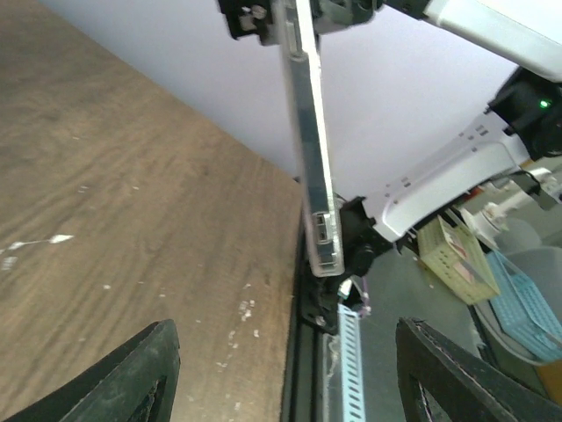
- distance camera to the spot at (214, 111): 74 cm
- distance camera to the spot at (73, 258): 35 cm
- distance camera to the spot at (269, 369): 40 cm
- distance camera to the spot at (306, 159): 12 cm
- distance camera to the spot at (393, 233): 46 cm
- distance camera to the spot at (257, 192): 64 cm
